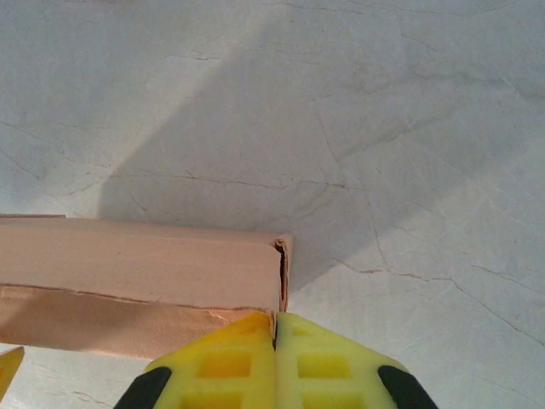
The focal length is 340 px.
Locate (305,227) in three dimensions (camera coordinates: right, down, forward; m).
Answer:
(0.023, 0.013, 0.208)

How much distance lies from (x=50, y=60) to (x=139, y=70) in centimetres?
7.0

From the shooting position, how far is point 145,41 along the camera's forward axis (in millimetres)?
230

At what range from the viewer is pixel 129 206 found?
22.5 centimetres

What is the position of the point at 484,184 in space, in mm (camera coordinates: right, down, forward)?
(127, -12, 195)

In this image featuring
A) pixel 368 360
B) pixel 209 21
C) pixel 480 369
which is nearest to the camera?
pixel 368 360

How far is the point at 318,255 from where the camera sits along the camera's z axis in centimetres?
20.6

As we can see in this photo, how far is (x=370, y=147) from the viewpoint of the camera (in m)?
0.205

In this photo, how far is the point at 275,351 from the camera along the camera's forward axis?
0.070 meters

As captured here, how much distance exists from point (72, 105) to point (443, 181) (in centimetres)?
25.2

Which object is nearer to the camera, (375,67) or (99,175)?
(375,67)

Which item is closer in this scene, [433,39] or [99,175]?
[433,39]

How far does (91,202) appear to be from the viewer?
0.229 m

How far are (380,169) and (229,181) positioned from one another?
0.094m

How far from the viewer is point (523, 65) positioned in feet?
0.643

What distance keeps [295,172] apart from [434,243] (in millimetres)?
93

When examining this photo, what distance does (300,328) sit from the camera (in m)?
0.080

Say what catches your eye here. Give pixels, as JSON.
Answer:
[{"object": "box", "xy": [136, 264]}]
